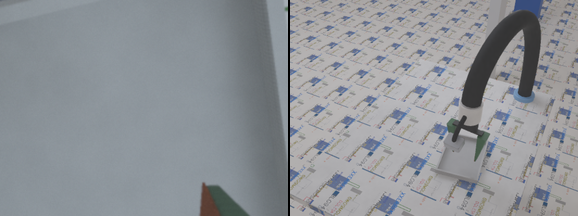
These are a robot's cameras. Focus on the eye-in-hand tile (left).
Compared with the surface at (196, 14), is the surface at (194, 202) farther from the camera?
yep

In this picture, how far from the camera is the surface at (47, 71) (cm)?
18.1 centimeters

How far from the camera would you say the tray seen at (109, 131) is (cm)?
19.5 centimeters

